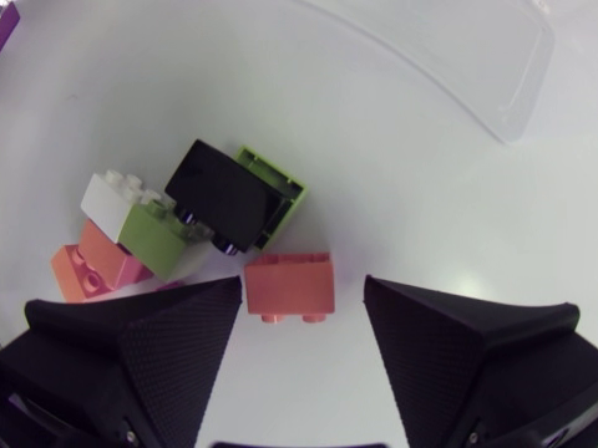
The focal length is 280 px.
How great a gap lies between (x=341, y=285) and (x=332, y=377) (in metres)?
0.05

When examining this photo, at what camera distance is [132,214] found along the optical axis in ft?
0.34

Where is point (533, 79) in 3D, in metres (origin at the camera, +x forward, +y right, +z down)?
(0.113, 0.147, -0.089)

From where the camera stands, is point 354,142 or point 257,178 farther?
point 354,142

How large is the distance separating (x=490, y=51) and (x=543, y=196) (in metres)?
0.09

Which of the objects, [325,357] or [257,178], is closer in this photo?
[257,178]

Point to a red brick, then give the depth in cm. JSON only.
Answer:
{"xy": [289, 286], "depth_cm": 10.8}

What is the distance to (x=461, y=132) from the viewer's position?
0.395 ft

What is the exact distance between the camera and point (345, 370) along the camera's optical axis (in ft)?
0.42

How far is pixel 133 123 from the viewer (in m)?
0.14

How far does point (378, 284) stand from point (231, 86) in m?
0.12

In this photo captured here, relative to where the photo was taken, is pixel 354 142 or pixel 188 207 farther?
pixel 354 142

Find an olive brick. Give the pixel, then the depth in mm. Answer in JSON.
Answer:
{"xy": [157, 237], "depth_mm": 103}

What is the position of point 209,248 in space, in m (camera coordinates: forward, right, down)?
(0.129, -0.042, 0.012)

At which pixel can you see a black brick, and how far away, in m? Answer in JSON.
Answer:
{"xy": [221, 197], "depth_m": 0.077}

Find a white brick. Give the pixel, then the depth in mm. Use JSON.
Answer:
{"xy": [116, 196], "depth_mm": 105}

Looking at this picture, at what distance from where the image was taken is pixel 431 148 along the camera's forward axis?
12.2 cm

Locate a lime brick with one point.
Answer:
(282, 191)

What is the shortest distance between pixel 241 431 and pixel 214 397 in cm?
2.8

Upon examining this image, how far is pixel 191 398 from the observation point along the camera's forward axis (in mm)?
75

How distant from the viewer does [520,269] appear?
11.7 centimetres

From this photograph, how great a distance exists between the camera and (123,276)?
0.11 m
